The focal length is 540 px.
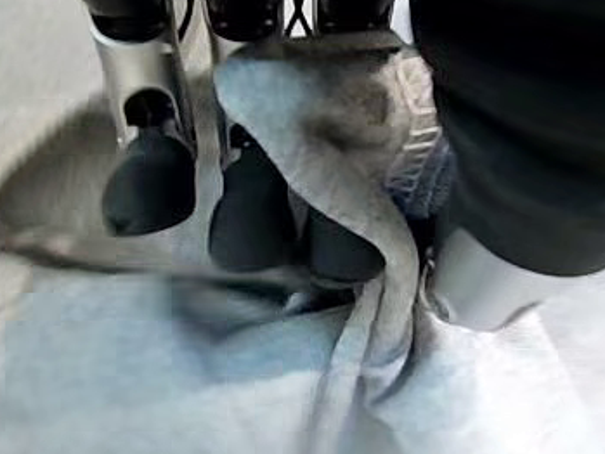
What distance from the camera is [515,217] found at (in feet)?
0.26

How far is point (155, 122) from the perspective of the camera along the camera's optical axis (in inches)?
4.77

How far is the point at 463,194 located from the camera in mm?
84

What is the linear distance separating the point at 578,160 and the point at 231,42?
7.4cm

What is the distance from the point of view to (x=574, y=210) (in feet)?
0.23

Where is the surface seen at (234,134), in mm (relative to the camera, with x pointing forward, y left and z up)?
(125, 16, 22)

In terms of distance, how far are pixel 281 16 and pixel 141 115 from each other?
0.04 m

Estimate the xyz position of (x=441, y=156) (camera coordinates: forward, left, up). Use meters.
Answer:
(0.095, -0.024, 0.012)

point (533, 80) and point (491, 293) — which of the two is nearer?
point (533, 80)

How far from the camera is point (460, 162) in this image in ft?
0.26

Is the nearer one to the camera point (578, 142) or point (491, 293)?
point (578, 142)

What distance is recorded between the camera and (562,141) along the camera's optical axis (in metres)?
0.06

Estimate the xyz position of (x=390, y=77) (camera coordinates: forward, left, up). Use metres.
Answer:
(0.095, -0.016, 0.026)

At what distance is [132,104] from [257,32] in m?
0.03

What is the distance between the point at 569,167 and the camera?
0.07m

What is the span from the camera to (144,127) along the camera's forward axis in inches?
4.75

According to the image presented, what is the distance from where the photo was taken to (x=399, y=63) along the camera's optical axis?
0.318ft

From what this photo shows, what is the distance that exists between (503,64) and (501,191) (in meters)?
0.02

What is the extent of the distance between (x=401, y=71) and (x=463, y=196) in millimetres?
27
